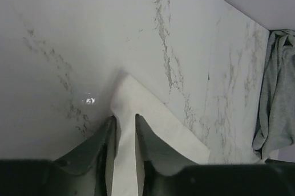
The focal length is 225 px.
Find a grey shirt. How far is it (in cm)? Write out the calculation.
Position in the image: (280, 92)
Opposite edges: (274, 150), (292, 30)
Span in the image = √((292 - 274)² + (150 - 30)²) = 121 px
Real span ≈ 23.4 cm
Depth = focal length × real span / span in the image = 225 × 23.4 / 121 = 43.5 cm
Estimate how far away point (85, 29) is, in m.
0.130
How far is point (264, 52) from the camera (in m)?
0.408
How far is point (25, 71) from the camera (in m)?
0.109
